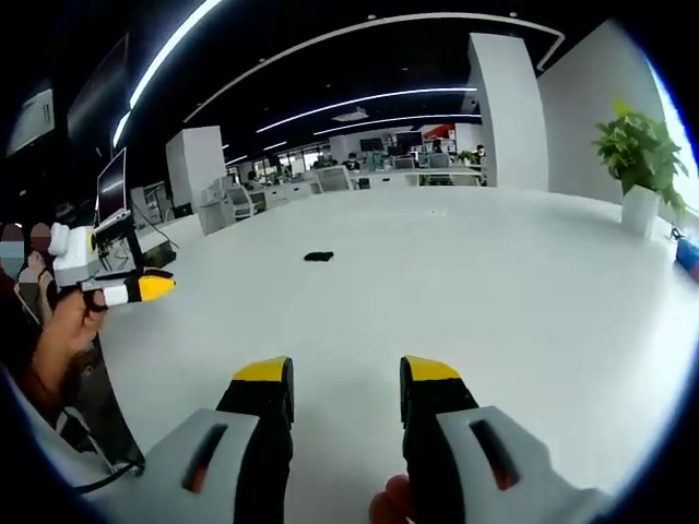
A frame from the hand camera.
(1) Can you tell how far the point at column 407, row 299 is from the camera? Use feet. Format: JSON
Solution: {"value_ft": 0.7}
(2) Verify: the point at column 331, row 181 has smaller depth from the camera than the point at column 180, row 161. Format: JSON
Solution: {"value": true}
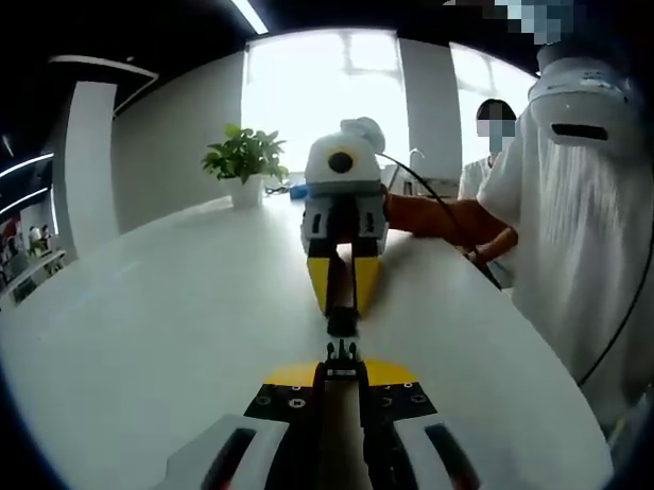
(3) Can you tell how far the point at column 389, row 404 is from the camera? Use feet. Format: JSON
Solution: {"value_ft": 0.2}
(4) Verify: the point at column 468, row 328 has smaller depth from the camera than the point at column 414, row 115. Format: JSON
Solution: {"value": true}
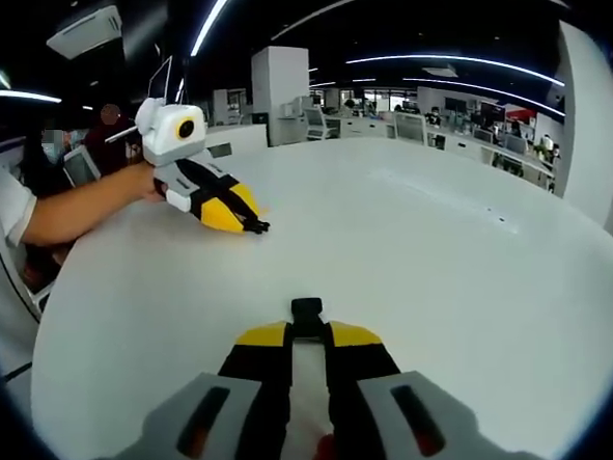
(5) Can you tell how far the point at column 313, row 69 is from the camera? Use feet. Format: JSON
Solution: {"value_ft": 15.0}
(6) Verify: the point at column 316, row 90 has smaller depth from the camera than the point at column 462, row 96. Format: JSON
Solution: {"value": false}
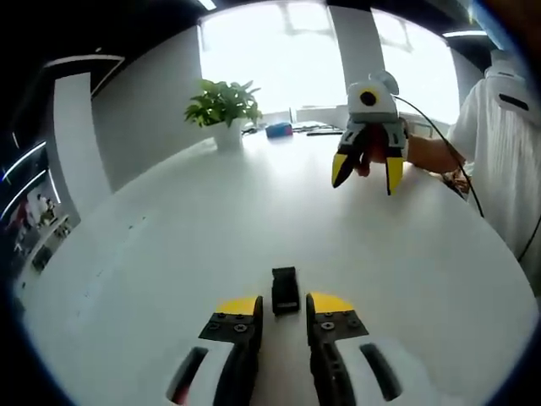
(7) Can you tell how far the point at column 354, row 80 is from the camera? Use feet. Format: JSON
Solution: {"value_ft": 5.1}
(8) Verify: the point at column 284, row 89 has smaller depth from the camera than the point at column 323, row 197. Format: JSON
Solution: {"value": false}
